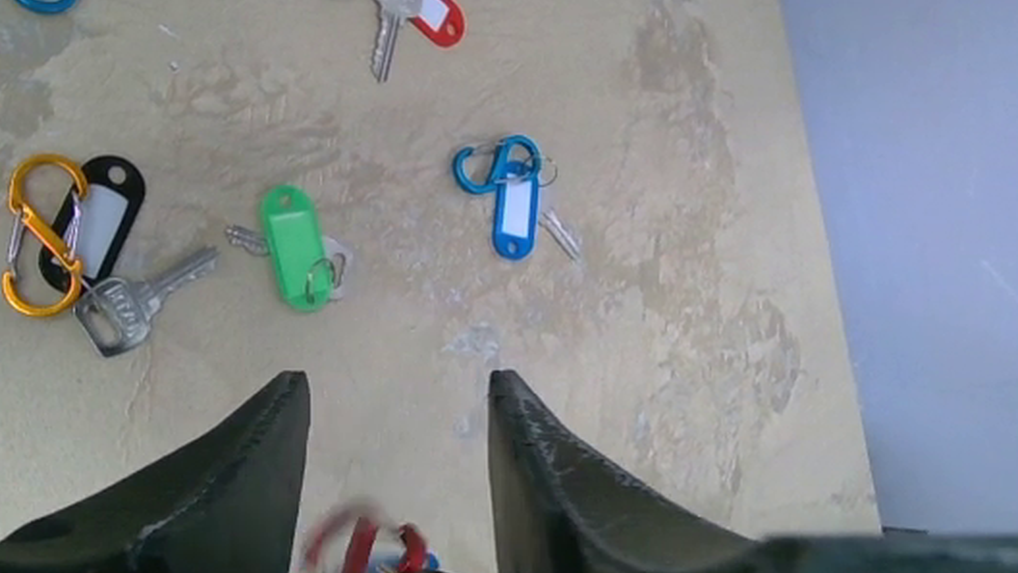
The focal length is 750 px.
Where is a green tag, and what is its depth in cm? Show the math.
Position in the image: (286, 211)
Opposite edges: (280, 188), (314, 309)
Size in the image = sqrt((314 - 280)^2 + (309 - 188)^2) = 126 px
Physical size: about 4.8 cm
Depth = focal length * physical size / size in the image = 750 * 4.8 / 126 = 28.6 cm
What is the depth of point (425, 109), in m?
0.335
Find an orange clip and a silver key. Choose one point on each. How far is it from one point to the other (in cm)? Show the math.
Orange clip: pixel (29, 220), depth: about 23.0 cm
Silver key: pixel (114, 311), depth: about 24.6 cm
Difference across the image: about 3.5 cm
Depth difference = 24.6 - 23.0 = 1.6 cm
Total distance = sqrt(difference across the image^2 + depth difference^2) = sqrt(3.5^2 + 1.6^2) = 3.8 cm
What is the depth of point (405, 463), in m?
0.315
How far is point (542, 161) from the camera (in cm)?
37.6
